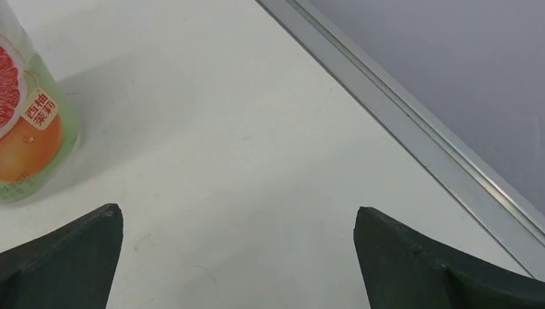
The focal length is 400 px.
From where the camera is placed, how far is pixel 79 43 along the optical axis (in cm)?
32.9

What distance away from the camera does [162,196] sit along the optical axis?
0.826 feet

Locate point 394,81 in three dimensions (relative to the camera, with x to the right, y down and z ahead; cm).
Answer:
(10.1, -6.1, 34.2)

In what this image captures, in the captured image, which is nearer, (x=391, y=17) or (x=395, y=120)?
(x=395, y=120)

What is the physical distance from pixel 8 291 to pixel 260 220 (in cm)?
17.9

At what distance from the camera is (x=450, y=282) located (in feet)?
0.27

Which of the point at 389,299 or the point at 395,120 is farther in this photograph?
the point at 395,120

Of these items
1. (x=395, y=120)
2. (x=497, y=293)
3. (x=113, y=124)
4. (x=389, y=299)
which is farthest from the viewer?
(x=395, y=120)

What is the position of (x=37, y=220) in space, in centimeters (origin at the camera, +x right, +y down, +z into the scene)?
(-14.6, 4.1, 23.7)

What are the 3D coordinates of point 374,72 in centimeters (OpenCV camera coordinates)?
(8.6, -6.9, 34.6)

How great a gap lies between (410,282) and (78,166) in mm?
230

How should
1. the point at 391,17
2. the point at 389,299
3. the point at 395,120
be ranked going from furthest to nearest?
1. the point at 391,17
2. the point at 395,120
3. the point at 389,299

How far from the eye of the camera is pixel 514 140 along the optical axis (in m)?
0.30

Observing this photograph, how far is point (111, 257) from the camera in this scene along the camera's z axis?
131 millimetres

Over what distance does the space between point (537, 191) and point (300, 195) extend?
0.568 ft

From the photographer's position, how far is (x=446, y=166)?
0.29 metres

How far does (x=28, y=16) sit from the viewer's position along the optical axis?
0.35m

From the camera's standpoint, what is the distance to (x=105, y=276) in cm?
12.6

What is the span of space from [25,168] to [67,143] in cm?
3.3

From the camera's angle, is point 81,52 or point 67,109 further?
point 81,52

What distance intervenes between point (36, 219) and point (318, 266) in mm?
175

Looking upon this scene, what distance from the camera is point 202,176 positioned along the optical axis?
10.32 inches

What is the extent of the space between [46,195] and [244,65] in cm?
17.4
